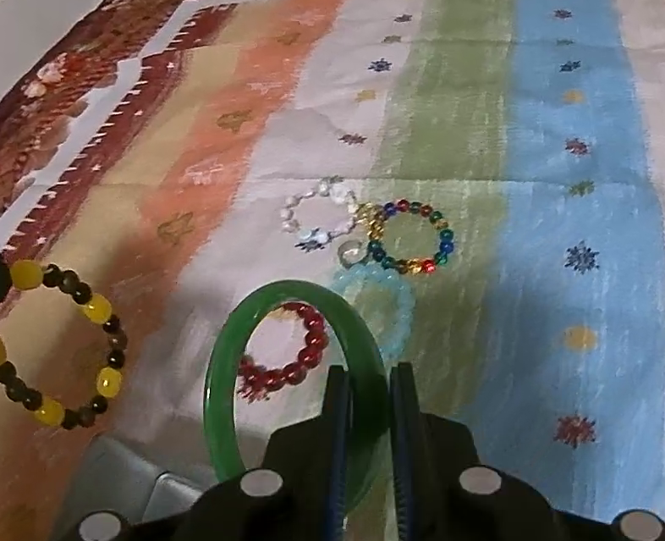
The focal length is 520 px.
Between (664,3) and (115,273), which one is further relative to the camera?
(664,3)

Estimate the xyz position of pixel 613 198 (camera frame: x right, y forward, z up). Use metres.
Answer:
(0.200, 0.331, 0.051)

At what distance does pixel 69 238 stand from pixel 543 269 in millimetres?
424

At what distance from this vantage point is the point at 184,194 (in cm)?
45.7

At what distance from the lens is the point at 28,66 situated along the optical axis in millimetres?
822

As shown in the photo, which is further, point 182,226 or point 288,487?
point 182,226

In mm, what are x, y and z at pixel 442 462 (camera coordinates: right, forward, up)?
(19, 84, -33)

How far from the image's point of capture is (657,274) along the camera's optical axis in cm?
28.7

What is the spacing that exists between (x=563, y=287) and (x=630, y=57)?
293 mm

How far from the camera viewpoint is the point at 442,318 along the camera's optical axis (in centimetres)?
31.6

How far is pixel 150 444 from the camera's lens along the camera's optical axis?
30.8 cm

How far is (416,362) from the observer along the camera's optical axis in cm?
30.2

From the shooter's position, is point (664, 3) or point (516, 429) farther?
point (664, 3)

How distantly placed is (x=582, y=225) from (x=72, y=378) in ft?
1.26

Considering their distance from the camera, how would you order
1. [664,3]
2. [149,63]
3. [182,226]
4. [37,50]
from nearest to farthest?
1. [182,226]
2. [664,3]
3. [149,63]
4. [37,50]

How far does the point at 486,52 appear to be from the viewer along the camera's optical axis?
1.568 ft

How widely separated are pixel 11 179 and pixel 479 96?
1.843ft

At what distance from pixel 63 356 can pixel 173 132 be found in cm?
27.1

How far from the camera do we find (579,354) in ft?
0.90

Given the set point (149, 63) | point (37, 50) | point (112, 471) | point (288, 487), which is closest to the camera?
point (288, 487)

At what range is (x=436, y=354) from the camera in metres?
0.30

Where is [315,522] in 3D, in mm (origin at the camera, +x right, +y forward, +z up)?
(-3, 73, -38)

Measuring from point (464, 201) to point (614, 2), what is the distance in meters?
0.38
